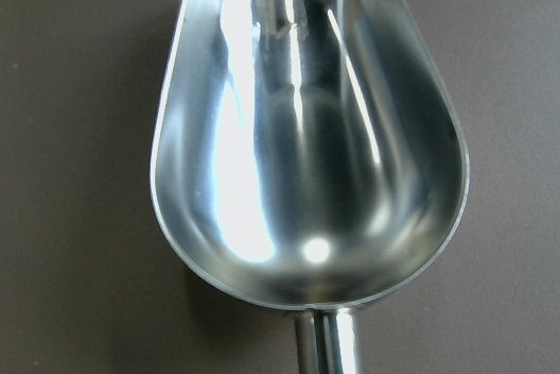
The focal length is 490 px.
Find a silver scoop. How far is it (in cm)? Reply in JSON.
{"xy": [310, 164], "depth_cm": 17.5}
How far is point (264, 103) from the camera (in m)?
0.179
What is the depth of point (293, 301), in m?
0.158
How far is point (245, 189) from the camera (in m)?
0.170
